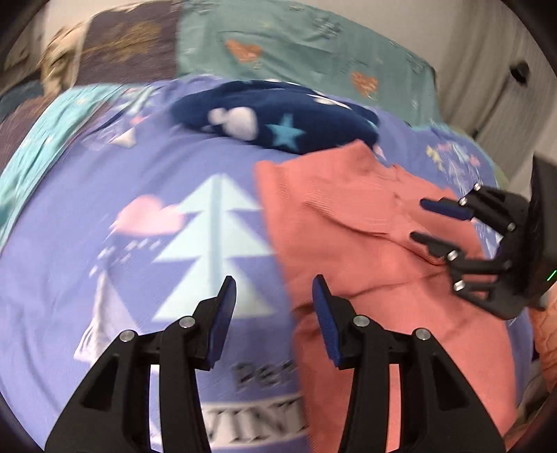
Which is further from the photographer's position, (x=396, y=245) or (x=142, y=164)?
(x=142, y=164)

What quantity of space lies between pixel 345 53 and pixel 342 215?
0.972 m

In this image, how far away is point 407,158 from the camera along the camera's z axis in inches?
22.82

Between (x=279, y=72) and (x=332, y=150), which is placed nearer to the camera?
(x=332, y=150)

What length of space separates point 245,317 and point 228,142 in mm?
265

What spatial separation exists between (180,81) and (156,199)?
0.508 meters

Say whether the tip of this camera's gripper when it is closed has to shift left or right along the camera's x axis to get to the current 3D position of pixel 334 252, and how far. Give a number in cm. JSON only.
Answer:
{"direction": "right", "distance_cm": 5.1}

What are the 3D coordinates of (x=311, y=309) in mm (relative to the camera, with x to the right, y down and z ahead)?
(25, 58, 142)

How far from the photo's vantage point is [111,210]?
18.3cm

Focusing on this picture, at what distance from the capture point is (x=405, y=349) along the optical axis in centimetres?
6.3

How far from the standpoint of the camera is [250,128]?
1.030 ft

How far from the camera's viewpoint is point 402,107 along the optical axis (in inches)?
33.95

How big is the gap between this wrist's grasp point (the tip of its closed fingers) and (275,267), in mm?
42

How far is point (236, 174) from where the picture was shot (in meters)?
0.239

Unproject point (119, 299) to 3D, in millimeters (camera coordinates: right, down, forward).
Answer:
(-122, 57, 128)

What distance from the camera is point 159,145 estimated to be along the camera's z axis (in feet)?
0.874

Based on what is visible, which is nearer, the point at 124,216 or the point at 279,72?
the point at 124,216

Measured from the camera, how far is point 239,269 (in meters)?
0.165

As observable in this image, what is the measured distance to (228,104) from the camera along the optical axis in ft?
1.019

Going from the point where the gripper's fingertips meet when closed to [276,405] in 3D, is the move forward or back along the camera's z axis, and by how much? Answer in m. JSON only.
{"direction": "back", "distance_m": 0.026}

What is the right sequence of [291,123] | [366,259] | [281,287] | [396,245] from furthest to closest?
1. [291,123]
2. [396,245]
3. [366,259]
4. [281,287]

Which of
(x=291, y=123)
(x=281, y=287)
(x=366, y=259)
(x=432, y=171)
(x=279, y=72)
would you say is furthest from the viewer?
(x=279, y=72)

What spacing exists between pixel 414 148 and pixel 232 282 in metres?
0.778

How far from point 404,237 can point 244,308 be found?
0.626 feet

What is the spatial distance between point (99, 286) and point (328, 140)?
324mm

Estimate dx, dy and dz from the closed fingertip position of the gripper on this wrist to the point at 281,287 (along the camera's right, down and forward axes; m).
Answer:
(0.005, 0.012, 0.032)

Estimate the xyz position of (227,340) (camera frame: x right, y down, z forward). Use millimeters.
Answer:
(-33, 76, 128)
